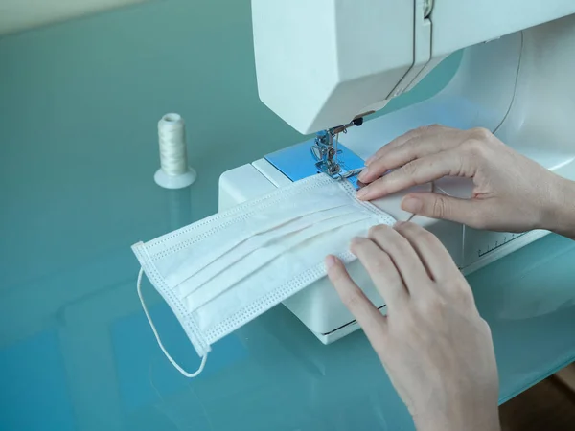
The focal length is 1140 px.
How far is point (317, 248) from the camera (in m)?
0.745
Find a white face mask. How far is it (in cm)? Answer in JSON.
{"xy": [253, 257], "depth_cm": 73.7}
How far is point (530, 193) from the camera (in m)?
0.773
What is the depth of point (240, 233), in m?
0.756
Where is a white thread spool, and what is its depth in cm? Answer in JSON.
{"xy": [173, 154], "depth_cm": 91.7}
